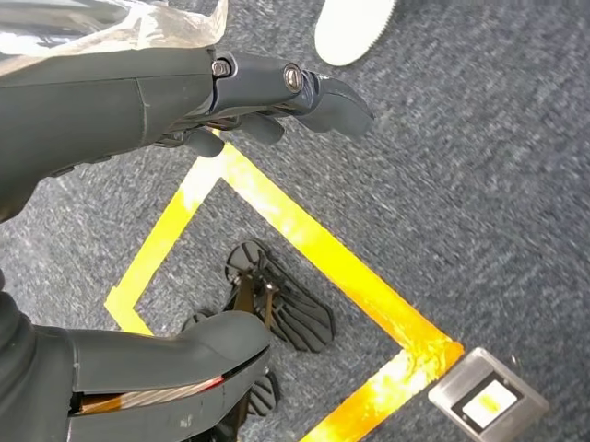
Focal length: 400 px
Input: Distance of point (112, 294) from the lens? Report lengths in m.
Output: I'd say 0.863 metres.
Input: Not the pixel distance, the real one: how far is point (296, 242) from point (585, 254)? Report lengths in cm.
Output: Around 40.0 centimetres, point to point.
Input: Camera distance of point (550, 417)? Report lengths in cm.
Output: The camera is 56.0 centimetres from point (550, 417).
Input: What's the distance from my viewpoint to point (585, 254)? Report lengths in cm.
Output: I'd say 53.9 centimetres.
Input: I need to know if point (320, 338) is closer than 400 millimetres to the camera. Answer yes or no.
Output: no
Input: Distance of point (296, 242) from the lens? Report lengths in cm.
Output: Maybe 68.8 centimetres.
